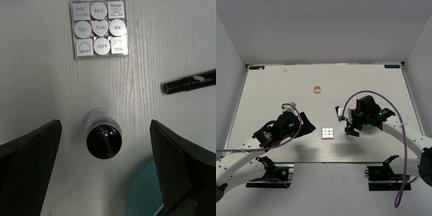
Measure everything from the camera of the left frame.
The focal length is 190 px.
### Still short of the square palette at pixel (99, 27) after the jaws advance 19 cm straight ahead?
No

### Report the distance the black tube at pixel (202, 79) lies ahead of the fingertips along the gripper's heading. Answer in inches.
Something like 3.5 in.

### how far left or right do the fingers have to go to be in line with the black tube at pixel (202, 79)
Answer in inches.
From here, 4.6 in right.

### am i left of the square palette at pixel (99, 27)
No

